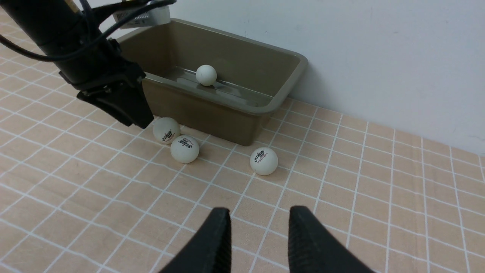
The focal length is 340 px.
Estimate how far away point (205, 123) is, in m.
0.54
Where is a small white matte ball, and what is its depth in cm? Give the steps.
Pixel: (165, 126)
Edge pixels: (156, 138), (175, 120)
Size in pixels = sqrt((175 - 156)^2 + (138 - 120)^2) = 26 px
Real size: about 3.9 cm
Depth = focal length * real size / size in pixels = 340 * 3.9 / 26 = 51.0 cm
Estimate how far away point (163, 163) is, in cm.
49.0
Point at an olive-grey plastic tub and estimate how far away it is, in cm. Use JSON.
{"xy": [226, 109], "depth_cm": 48.7}
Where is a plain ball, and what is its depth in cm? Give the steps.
Pixel: (206, 74)
Edge pixels: (196, 75), (216, 75)
Size in pixels = 216 - 196 = 20 px
Real size: about 3.9 cm
Depth = focal length * real size / size in pixels = 340 * 3.9 / 20 = 66.3 cm
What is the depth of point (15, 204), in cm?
40.6
